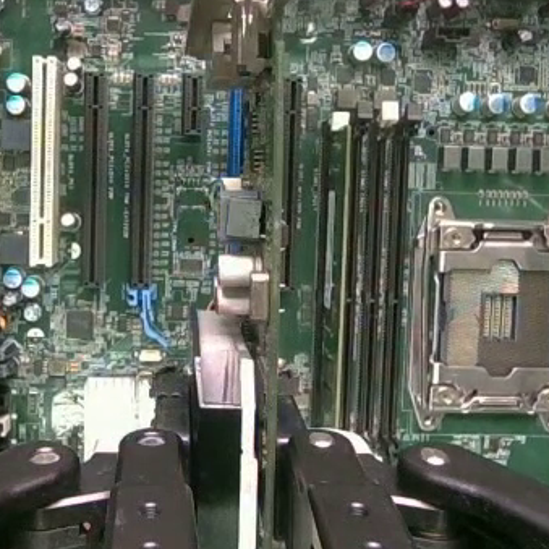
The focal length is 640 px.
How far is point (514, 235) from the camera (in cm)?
27.1
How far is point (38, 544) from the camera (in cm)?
9.7
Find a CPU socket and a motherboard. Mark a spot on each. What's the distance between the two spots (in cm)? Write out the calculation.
CPU socket: at (496, 284), depth: about 27.3 cm
Motherboard: at (449, 141), depth: about 27.2 cm
Difference across the image: about 6.5 cm
Depth difference = 27.3 - 27.2 = 0.1 cm
Distance = sqrt(difference across the image^2 + depth difference^2) = sqrt(6.5^2 + 0.1^2) = 6.5 cm
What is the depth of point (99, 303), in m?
0.27
